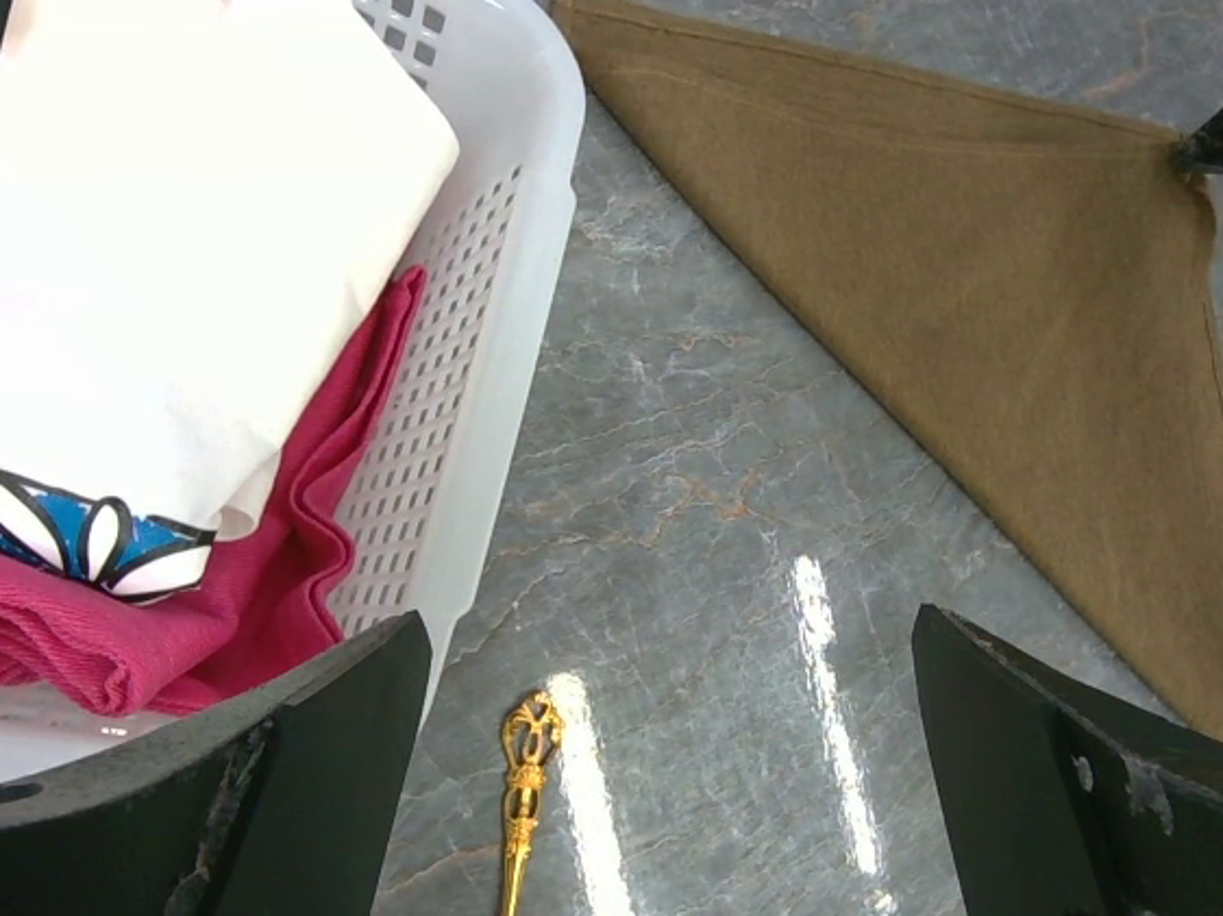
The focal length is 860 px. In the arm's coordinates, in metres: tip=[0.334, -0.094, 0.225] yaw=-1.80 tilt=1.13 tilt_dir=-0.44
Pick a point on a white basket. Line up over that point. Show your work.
White basket: at (488, 59)
Where the gripper would land: (456, 670)
Gap right in the picture: about -0.017 m, ignoring height (the point only appears right of the landing spot because of the viewpoint)
Gap up in the picture: about 0.200 m
Picture right, in the arm's axes = (cos(yaw), sin(yaw)) = (cos(-1.80), sin(-1.80)) = (-0.227, -0.974)
Picture up, in the arm's axes = (-sin(yaw), cos(yaw)) = (0.974, -0.227)
Move = gap right * picture right + gap up * picture up = -0.017 * (-0.227, -0.974) + 0.200 * (0.974, -0.227) = (0.199, -0.029) m
New position = tip + move = (0.334, -0.094) + (0.199, -0.029) = (0.533, -0.123) m
Distance to move = sqrt(0.199^2 + (-0.029)^2) = 0.201 m
Lined up before moving (within 0.02 m)? 0.201 >= 0.02, so no
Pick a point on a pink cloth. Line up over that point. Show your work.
Pink cloth: at (179, 653)
Where the gripper would land: (456, 670)
Gap right in the picture: about -0.089 m
Gap up in the picture: about 0.001 m
Picture right, in the arm's axes = (cos(yaw), sin(yaw)) = (cos(-1.80), sin(-1.80)) = (-0.227, -0.974)
Picture up, in the arm's axes = (-sin(yaw), cos(yaw)) = (0.974, -0.227)
Move = gap right * picture right + gap up * picture up = -0.089 * (-0.227, -0.974) + 0.001 * (0.974, -0.227) = (0.021, 0.086) m
New position = tip + move = (0.334, -0.094) + (0.021, 0.086) = (0.355, -0.008) m
Distance to move = sqrt(0.021^2 + 0.086^2) = 0.089 m
Lined up before moving (within 0.02 m)? 0.089 >= 0.02, so no
